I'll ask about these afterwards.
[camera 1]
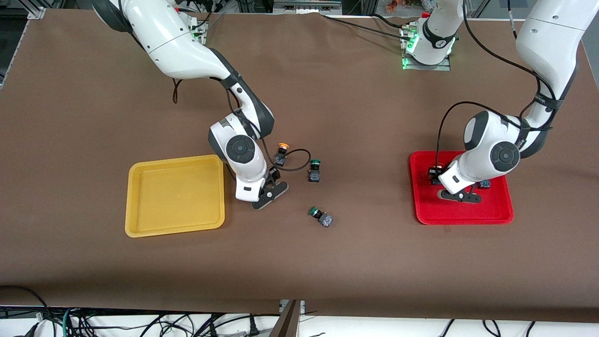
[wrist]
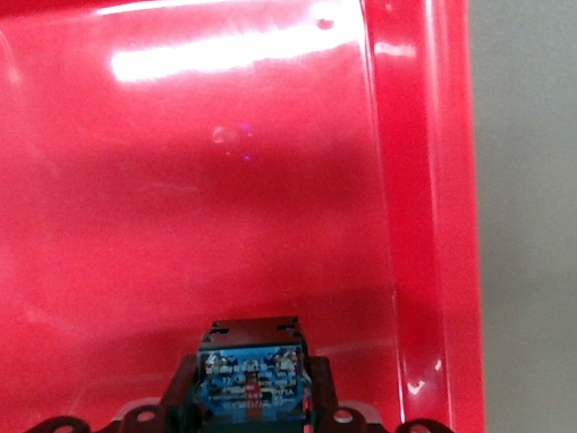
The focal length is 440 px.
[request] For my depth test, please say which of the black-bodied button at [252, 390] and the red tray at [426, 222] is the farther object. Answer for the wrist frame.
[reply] red tray
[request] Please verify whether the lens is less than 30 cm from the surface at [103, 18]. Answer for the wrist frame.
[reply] Yes.
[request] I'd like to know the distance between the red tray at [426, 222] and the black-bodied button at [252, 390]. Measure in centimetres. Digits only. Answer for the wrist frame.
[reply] 8.0
